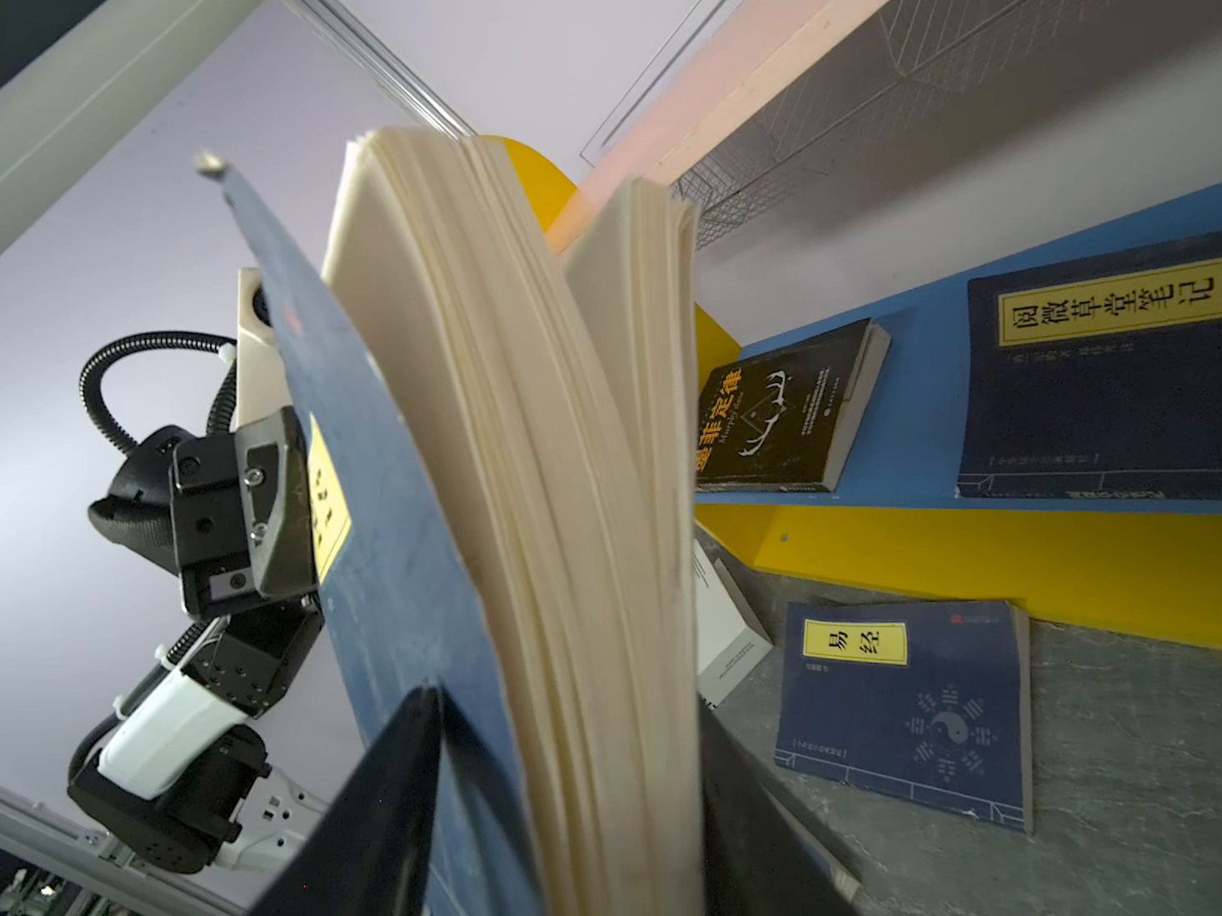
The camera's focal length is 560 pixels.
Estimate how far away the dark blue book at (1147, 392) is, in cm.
27.8
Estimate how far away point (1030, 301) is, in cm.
32.5
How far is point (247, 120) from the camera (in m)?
0.83
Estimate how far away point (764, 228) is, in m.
0.76
